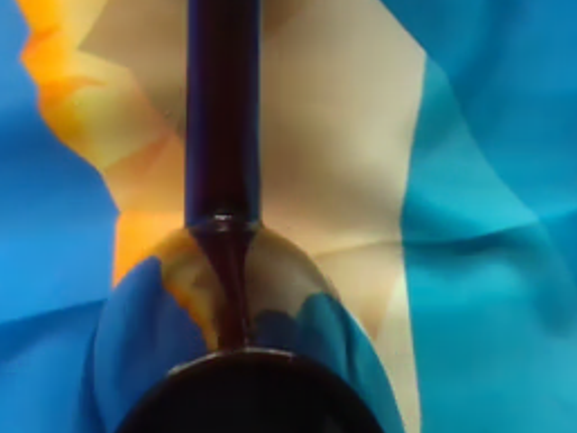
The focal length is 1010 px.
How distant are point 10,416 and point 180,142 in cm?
12.8

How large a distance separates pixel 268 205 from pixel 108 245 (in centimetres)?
6.6

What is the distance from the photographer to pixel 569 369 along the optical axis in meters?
0.414

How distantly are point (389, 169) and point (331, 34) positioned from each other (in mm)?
59

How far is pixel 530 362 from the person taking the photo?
1.355 feet

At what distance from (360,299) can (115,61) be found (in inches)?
5.40

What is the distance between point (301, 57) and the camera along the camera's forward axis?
1.330 ft

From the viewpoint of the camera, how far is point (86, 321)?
0.401 meters

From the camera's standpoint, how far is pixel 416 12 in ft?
1.357

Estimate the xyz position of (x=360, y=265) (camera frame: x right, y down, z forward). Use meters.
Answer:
(0.029, 0.020, 0.411)

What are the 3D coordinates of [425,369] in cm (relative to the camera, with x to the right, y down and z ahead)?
(5.5, 6.2, 41.0)

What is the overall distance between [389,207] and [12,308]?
0.156 meters

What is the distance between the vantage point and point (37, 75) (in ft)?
1.328

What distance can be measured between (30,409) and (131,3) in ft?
0.549

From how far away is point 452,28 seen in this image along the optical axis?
0.415 metres

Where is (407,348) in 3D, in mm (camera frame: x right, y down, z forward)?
(48, 54, 410)

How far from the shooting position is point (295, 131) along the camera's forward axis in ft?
1.322

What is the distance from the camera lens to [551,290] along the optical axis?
1.360 ft
